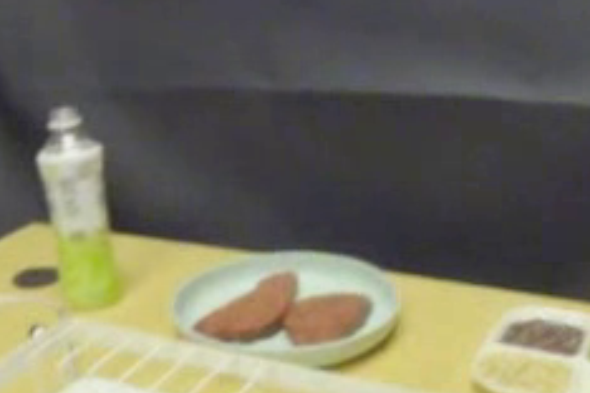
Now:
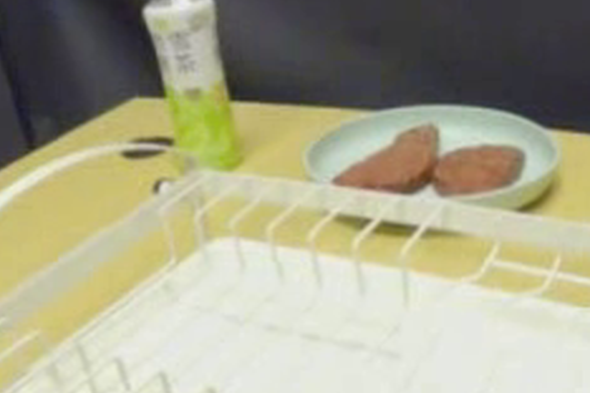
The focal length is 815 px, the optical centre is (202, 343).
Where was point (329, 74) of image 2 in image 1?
[209, 211]
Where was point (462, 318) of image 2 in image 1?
out of view
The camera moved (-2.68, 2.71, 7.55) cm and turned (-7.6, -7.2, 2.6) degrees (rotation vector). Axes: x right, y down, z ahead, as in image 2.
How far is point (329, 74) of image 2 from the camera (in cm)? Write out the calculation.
Same point in image 1: (209, 211)
Lens distortion: too large to triangulate
Depth by eye ≈ 81.6 cm
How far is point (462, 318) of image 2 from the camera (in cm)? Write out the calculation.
Same point in image 1: out of view, so can't triangulate
Depth by eye ≈ 44.9 cm
